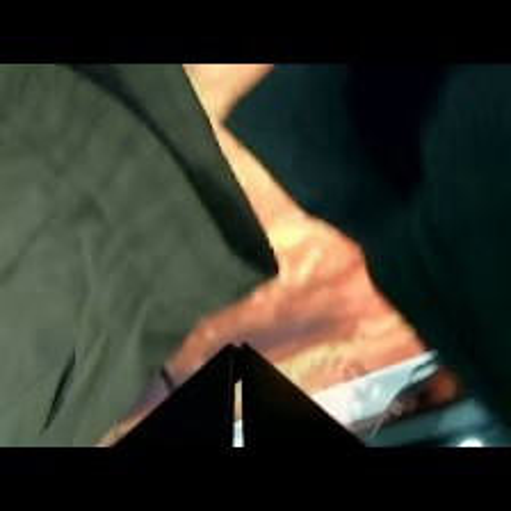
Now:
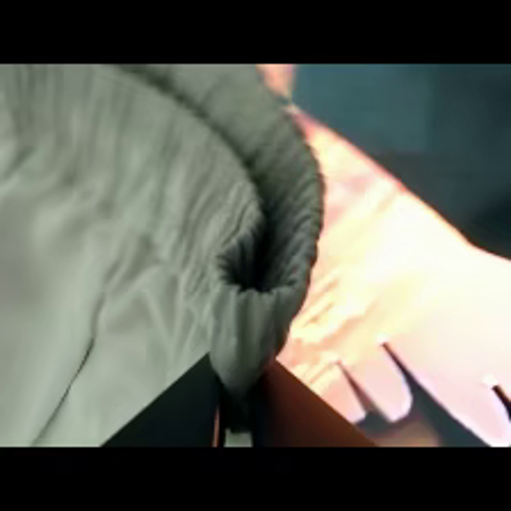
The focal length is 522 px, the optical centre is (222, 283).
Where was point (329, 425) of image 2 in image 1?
on the gripper
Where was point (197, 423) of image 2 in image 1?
on the gripper
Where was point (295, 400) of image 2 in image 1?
on the gripper
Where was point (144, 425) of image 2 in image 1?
on the gripper
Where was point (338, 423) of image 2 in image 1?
on the gripper
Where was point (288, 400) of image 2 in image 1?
on the gripper
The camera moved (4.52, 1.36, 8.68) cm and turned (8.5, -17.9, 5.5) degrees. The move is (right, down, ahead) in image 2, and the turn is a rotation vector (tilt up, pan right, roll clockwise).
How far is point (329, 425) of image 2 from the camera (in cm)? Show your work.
In image 1: it moves with the camera, so can't triangulate
Depth by eye ≈ 10.8 cm
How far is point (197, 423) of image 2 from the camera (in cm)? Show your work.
In image 1: it moves with the camera, so can't triangulate
Depth by eye ≈ 11.3 cm
